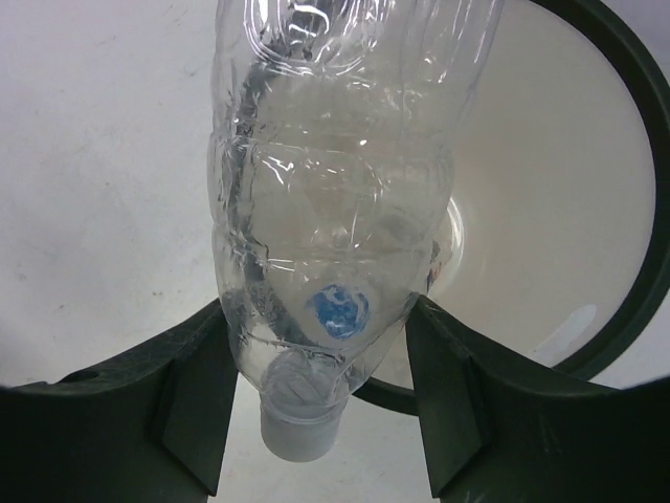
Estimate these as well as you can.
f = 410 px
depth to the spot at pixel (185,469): 8.9 centimetres
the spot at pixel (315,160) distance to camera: 13.1 centimetres
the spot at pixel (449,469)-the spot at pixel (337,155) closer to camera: The spot at pixel (449,469)
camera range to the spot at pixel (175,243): 42.0 centimetres
